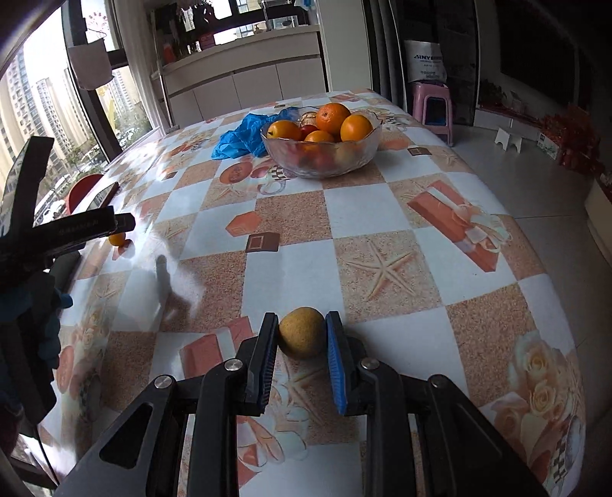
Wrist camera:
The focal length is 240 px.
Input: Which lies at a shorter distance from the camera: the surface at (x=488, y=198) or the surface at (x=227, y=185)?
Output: the surface at (x=488, y=198)
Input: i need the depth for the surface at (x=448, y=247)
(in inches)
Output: around 5.7 inches
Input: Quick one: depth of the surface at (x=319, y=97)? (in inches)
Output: around 18.3 inches
